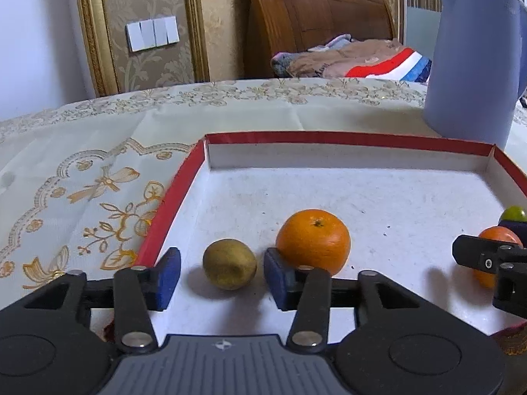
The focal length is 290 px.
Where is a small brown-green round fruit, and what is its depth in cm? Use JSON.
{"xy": [228, 261], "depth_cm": 14.5}
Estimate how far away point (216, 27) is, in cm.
96.2
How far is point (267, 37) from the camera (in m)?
0.979
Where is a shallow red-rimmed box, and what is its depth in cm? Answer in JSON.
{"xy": [404, 195], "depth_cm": 20.8}
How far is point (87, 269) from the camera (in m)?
0.177
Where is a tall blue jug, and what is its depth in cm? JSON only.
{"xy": [458, 99], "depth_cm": 26.5}
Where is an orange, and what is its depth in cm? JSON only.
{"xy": [314, 238], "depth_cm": 14.5}
